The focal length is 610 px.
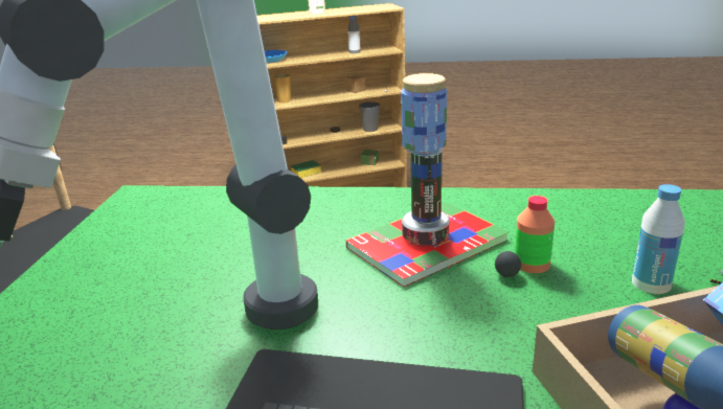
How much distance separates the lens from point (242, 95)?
2.514 ft

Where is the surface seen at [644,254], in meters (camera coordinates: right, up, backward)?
(0.430, -0.076, -0.934)

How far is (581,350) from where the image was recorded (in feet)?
2.600

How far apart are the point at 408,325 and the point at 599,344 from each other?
0.261m

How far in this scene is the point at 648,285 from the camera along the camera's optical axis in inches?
37.16

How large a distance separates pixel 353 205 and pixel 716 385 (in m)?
0.797

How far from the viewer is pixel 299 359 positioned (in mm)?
826

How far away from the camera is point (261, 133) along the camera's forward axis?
79.4 cm

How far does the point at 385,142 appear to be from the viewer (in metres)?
2.815

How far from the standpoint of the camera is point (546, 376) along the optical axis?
0.762 meters

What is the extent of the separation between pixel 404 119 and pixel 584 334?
433 mm

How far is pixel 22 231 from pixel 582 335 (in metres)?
1.479

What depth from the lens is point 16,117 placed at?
626 mm

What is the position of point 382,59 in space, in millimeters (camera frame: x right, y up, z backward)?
(90, 625, -2650)

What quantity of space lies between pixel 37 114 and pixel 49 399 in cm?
38.8

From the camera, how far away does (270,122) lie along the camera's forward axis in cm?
79.9

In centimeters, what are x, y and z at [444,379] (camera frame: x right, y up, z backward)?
(10.5, -22.2, -77.8)
